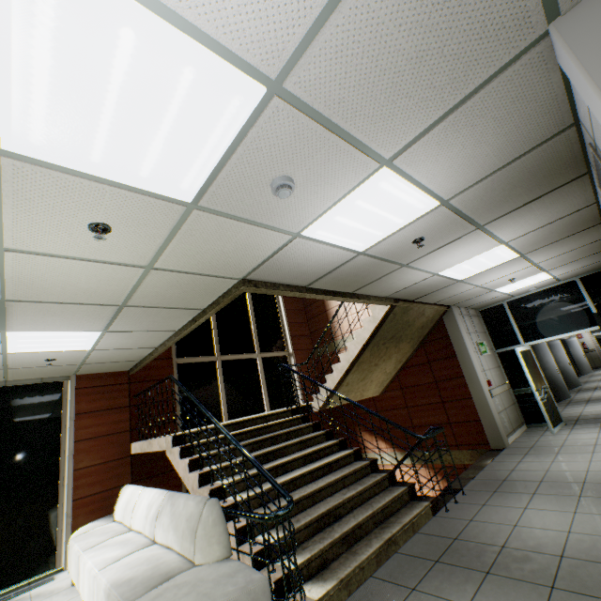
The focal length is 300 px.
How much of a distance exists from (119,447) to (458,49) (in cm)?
782

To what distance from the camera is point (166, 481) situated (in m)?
6.53

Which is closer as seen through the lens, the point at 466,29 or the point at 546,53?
the point at 466,29

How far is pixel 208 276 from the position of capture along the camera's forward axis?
3244mm

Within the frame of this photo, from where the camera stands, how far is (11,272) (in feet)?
8.02

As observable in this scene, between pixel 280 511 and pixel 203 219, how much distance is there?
2562 mm

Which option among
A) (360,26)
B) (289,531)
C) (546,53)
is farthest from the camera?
(289,531)

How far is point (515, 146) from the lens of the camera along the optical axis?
2260mm

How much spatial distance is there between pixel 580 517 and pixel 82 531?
6.91m

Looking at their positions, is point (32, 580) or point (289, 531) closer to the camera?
point (289, 531)

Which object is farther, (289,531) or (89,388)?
(89,388)

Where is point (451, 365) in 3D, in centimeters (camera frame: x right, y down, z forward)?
(372, 161, 742)

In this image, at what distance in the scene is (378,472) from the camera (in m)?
4.79

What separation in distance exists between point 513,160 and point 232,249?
2.48 meters

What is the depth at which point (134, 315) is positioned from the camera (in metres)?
3.85

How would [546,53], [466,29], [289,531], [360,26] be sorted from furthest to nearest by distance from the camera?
1. [289,531]
2. [546,53]
3. [466,29]
4. [360,26]

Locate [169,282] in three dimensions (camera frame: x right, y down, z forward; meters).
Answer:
(-1.38, -0.19, 3.17)

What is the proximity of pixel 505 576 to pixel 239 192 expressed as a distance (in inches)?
158

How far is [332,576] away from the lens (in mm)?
2961

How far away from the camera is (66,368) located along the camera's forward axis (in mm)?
5559

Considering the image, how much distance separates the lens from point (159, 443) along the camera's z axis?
5.14 m

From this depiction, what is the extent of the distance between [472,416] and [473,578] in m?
4.88

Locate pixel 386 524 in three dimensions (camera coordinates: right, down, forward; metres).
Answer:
(1.08, 2.83, 3.79)
